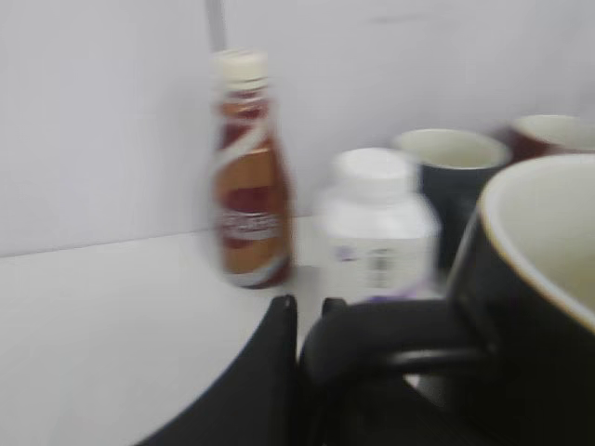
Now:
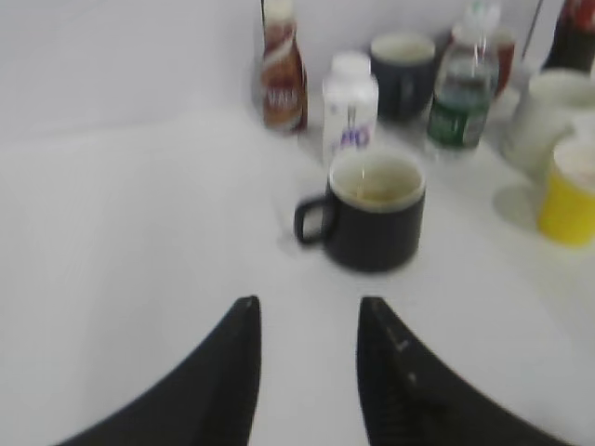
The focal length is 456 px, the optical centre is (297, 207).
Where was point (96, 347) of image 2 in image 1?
out of view
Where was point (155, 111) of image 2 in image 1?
[40, 242]
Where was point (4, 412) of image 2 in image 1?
out of view
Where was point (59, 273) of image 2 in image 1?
out of view
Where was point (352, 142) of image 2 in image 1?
hidden
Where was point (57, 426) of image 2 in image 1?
out of view
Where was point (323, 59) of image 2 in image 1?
[322, 166]
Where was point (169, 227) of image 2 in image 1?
out of view
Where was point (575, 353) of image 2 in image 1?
out of view
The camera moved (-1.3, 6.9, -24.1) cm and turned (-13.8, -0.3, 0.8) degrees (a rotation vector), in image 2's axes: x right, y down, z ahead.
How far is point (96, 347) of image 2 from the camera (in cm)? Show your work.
In image 1: out of view, so can't triangulate
Depth: about 36.5 cm
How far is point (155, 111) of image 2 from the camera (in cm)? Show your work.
In image 1: (40, 242)
Lens distortion: small
Without the rotation = (40, 242) rotated by (13.8, 0.3, -0.8) degrees = (40, 135)
Disparity in x = 40 - 155 = -115 px
Pixels from centre = 40 - 297 = -257 px
Depth = (focal length * move right - pixels from centre * move ahead) / disparity = (456 * (-1.3) - (-257) * (-24.1)) / (-115) = (-592.8 - 6193.7) / (-115) = -6786.5 / (-115) = 59.0 cm
